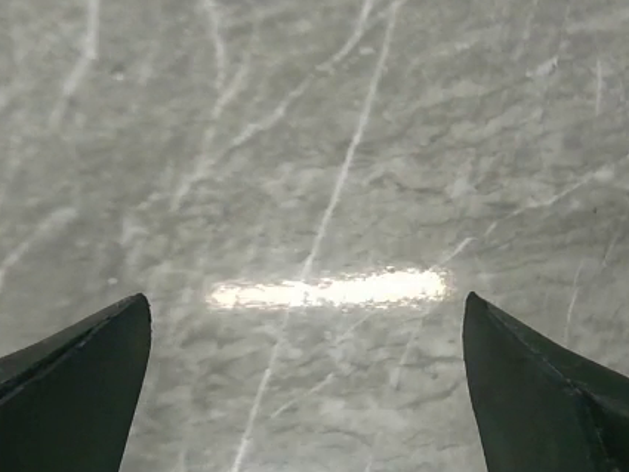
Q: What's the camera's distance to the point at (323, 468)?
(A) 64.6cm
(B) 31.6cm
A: B
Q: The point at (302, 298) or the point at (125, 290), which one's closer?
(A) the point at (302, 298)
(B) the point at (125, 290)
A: A
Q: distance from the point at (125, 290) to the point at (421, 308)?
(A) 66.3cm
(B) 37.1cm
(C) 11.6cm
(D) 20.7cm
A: D
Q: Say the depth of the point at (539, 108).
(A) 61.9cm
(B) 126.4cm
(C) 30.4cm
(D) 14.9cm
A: C
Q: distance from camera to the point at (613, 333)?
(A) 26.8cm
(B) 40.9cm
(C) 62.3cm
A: A
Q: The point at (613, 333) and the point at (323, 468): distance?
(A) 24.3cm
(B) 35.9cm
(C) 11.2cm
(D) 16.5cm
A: D
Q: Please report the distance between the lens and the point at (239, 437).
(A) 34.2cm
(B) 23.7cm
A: A
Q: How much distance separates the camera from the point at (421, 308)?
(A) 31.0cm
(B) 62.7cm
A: A
